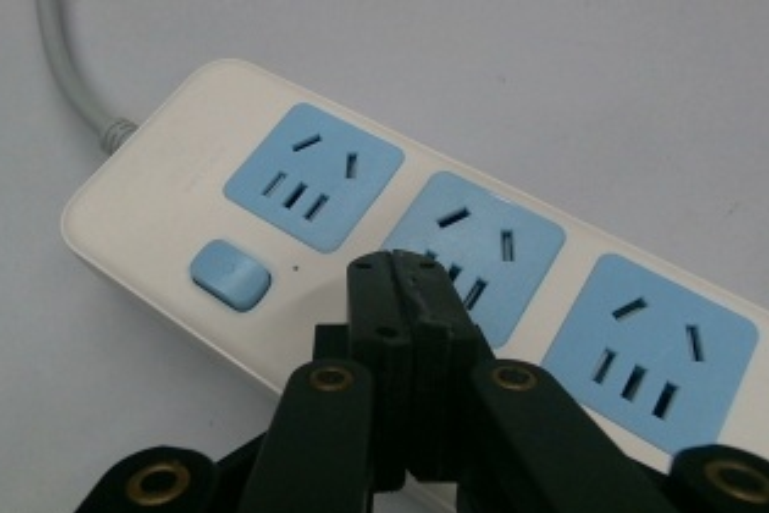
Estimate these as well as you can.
Q: the blue switch how wide
A: 0.5 in.
Q: Need depth of the blue switch from the camera.
A: 4.7 in.
